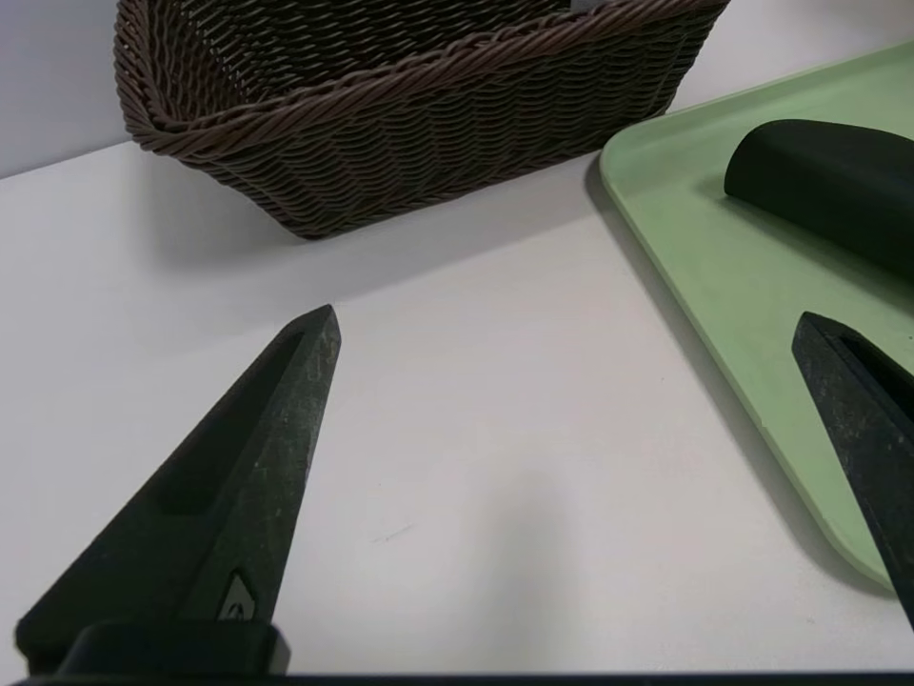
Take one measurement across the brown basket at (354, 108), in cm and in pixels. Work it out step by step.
Physical size ≈ 25.5 cm
Edge pixels: (125, 119), (645, 119)
Size in the image = 645 - 125 = 520 px
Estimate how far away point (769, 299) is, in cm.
28.2
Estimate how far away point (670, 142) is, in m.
0.351
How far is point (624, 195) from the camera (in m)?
0.330
